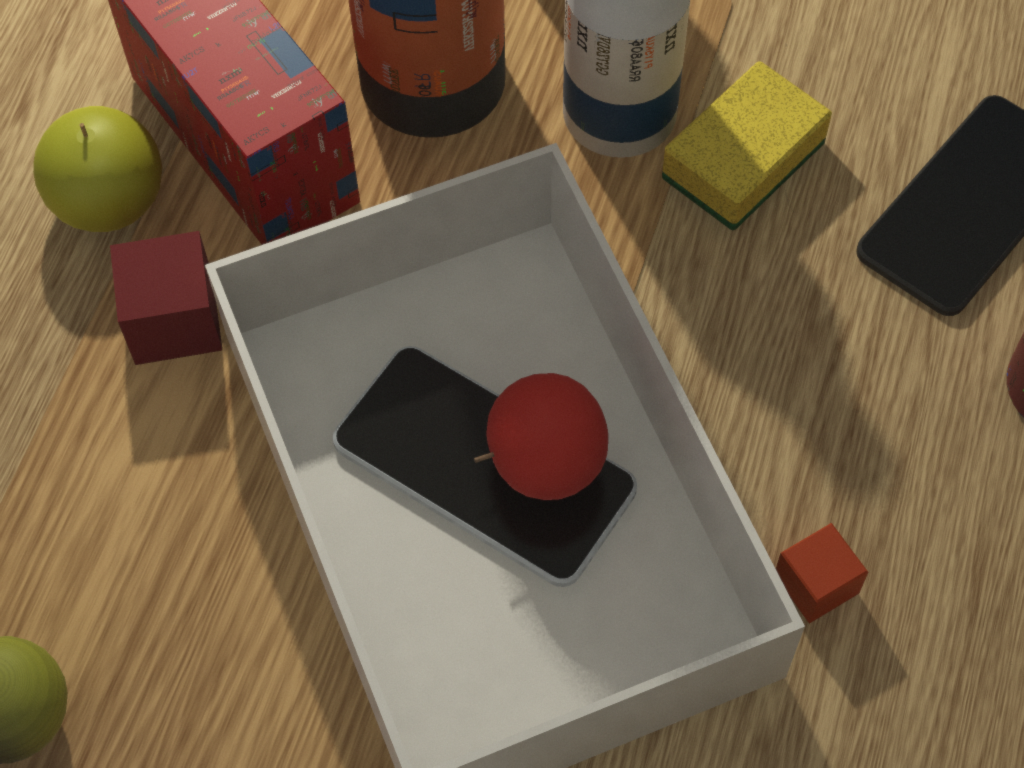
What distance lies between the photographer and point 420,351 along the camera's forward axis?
1017 millimetres

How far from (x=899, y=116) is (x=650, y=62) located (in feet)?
0.591

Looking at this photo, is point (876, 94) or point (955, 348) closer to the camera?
point (955, 348)

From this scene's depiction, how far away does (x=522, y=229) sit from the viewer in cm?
105.8

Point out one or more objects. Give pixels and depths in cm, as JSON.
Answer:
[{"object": "phone", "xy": [437, 468], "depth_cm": 98.4}, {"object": "block", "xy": [165, 298], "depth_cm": 99.1}]

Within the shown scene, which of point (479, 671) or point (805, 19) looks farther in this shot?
point (805, 19)

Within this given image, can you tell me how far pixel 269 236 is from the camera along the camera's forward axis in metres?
1.043

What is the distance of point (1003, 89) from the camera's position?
1.110 m

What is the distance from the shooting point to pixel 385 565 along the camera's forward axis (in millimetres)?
968

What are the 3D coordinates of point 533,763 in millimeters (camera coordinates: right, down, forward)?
(10, 182, 889)

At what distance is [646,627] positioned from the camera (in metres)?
0.950

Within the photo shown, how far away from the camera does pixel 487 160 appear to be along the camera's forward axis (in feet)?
3.572

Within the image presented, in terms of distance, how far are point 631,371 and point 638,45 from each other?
17.6 cm

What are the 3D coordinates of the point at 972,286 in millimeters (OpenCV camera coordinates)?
(258, -55, 1038)

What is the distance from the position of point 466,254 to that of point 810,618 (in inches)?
11.22

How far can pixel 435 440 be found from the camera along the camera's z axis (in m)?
0.992

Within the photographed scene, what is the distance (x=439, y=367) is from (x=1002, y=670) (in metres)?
0.336

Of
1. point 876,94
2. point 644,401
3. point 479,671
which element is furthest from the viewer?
point 876,94
